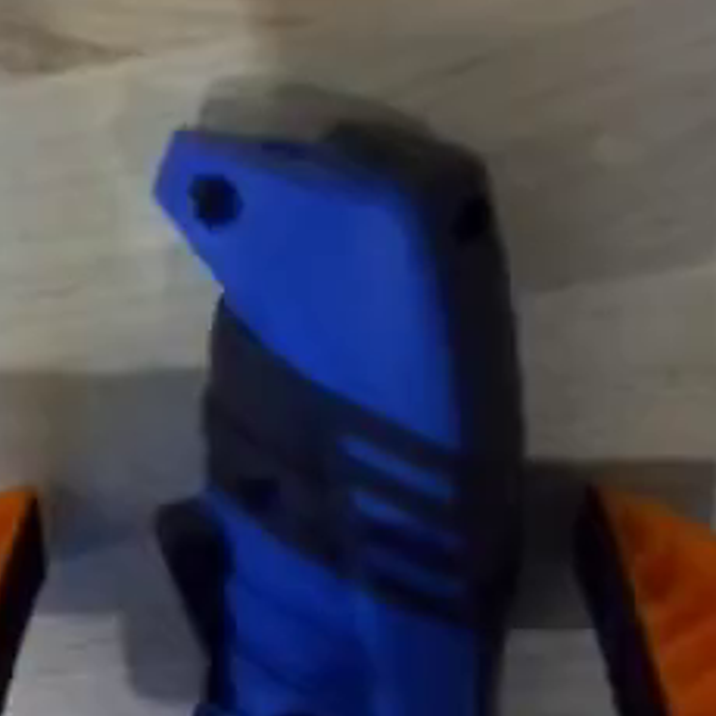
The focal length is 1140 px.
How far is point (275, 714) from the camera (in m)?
0.175
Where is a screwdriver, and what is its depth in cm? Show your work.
Position in the image: (334, 549)
Endpoints: (176, 582), (515, 579)
Span in pixels = sqrt((515 - 176)**2 + (582 - 579)**2) = 339 px
True span ~ 5.2 cm
Depth = focal length * true span / span in pixels = 1140 * 5.2 / 339 = 17.5 cm
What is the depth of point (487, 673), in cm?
17.9
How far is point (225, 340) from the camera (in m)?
0.158
